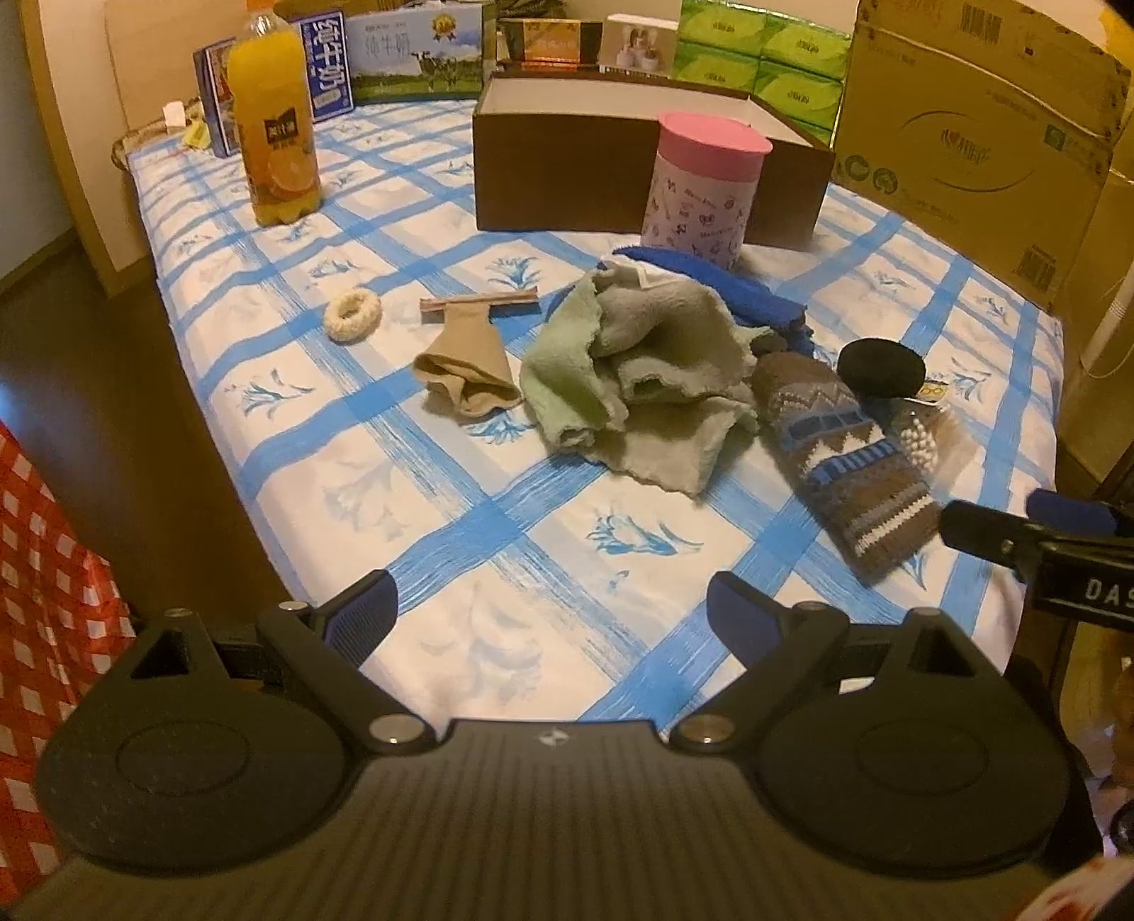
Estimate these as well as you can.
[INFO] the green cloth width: 12.5 centimetres.
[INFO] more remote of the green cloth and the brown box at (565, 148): The brown box.
